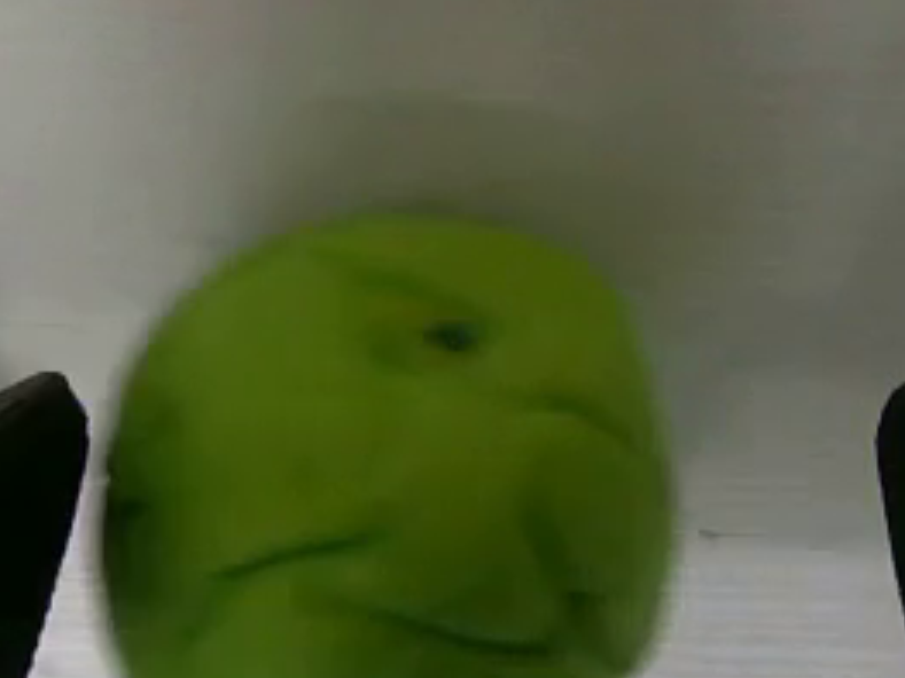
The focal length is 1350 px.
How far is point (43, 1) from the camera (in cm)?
15.8
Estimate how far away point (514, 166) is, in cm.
16.4
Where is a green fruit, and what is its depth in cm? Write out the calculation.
Position in the image: (390, 483)
Endpoints: (108, 586), (669, 493)
Size in the image = sqrt((669 - 108)**2 + (586 - 493)**2) = 569 px
Actual size ~ 5.8 cm
Distance = focal length * actual size / size in the image = 1350 * 5.8 / 569 = 13.8 cm
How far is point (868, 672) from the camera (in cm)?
21.8
